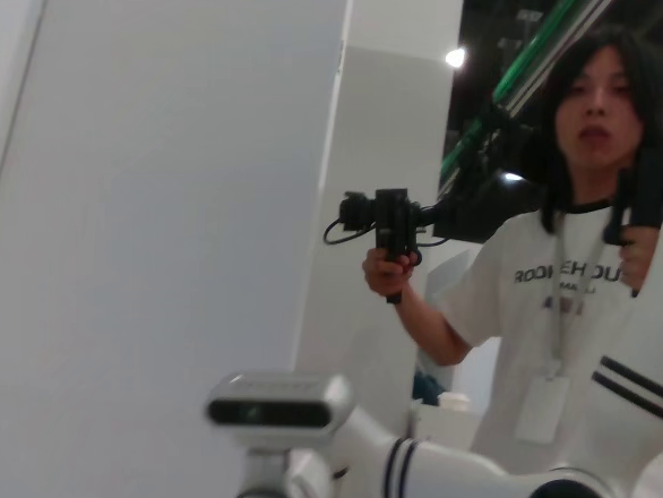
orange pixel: Not found.
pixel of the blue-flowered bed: Blue-flowered bed not found.
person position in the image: (583, 268)
